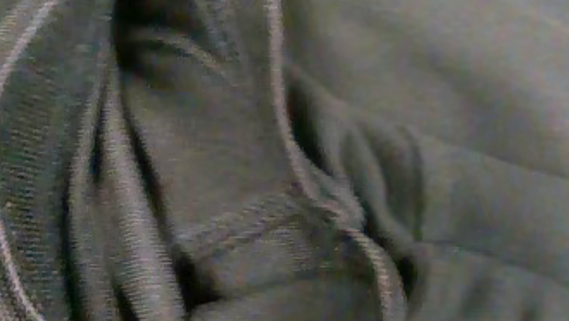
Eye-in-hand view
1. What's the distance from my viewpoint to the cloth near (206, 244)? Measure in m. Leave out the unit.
0.13
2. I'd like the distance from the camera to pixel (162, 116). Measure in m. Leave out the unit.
0.13
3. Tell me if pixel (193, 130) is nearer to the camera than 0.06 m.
Nope.
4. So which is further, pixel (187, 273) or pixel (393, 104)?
pixel (393, 104)
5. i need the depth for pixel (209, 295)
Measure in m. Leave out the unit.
0.13
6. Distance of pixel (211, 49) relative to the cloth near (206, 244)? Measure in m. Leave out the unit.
0.05
